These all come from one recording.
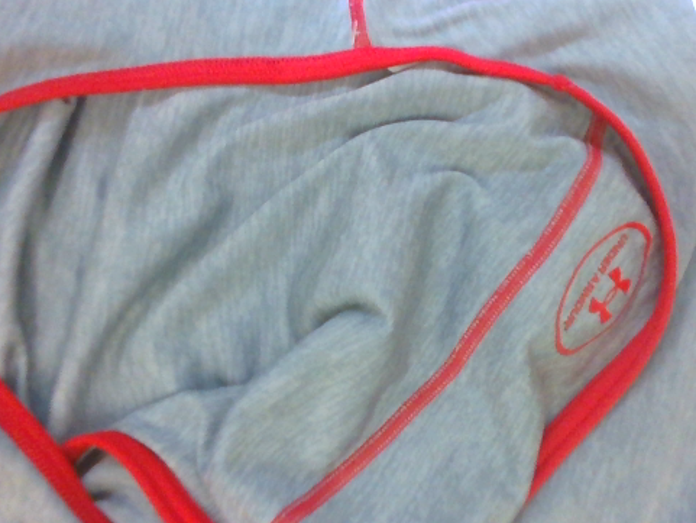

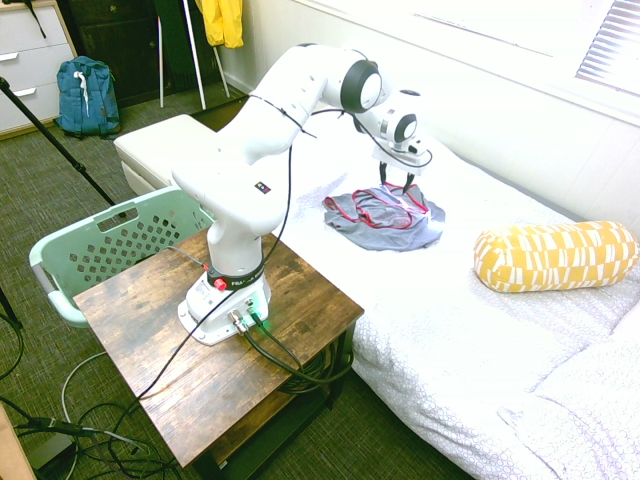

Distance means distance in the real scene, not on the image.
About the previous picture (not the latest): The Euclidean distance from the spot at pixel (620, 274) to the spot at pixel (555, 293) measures 1 in.
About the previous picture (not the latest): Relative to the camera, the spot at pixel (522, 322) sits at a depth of 12 in.
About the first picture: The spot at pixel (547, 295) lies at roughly 12 in from the camera.
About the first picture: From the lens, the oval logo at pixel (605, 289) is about 12 in away.
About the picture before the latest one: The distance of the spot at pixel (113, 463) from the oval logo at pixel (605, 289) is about 7 in.
